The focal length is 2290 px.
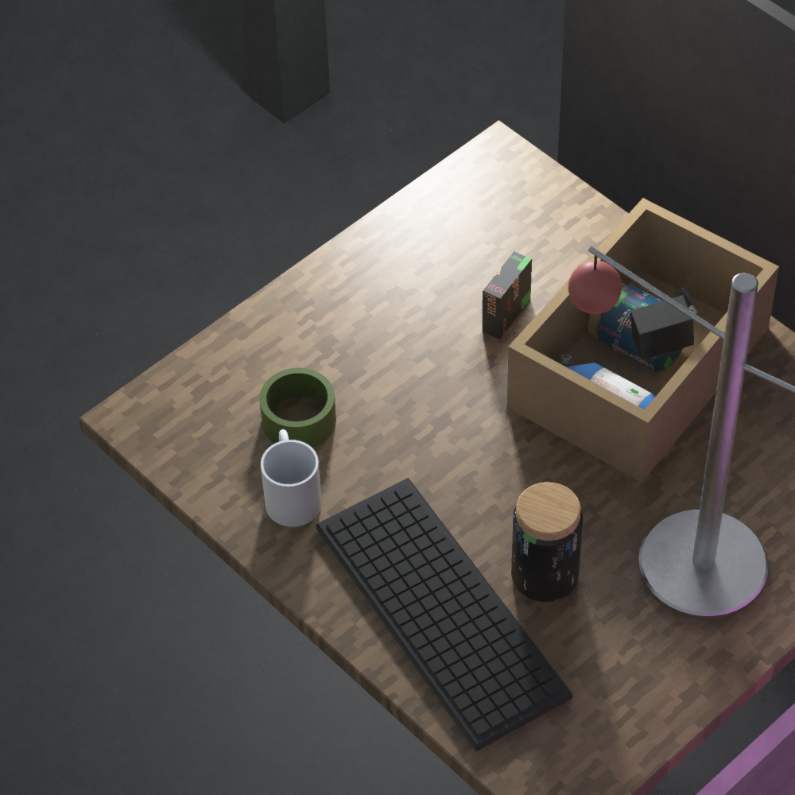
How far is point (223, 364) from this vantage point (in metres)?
2.924

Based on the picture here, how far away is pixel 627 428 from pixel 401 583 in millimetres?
328

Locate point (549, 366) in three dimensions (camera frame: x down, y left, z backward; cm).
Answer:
(-3.7, -18.3, -275.7)

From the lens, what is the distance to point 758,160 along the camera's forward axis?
3.021 metres

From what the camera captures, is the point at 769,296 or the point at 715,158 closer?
the point at 769,296

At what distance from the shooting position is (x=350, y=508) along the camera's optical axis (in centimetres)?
276.5

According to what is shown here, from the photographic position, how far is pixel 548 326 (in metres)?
2.818

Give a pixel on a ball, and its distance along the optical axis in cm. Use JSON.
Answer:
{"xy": [595, 287], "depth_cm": 243.7}

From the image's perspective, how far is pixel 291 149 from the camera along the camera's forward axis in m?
4.262

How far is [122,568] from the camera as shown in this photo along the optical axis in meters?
3.695

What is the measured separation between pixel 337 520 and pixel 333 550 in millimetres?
39

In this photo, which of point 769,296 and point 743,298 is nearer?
point 743,298

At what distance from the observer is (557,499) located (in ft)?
8.564

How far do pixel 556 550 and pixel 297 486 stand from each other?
322 mm

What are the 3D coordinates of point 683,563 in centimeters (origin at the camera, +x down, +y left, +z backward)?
(19.6, -33.7, -270.6)

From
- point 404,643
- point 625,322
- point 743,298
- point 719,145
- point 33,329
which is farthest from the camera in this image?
point 33,329

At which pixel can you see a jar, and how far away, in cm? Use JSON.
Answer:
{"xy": [546, 542], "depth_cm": 259.5}

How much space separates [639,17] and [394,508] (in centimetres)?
76.7

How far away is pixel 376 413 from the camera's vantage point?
9.416 feet
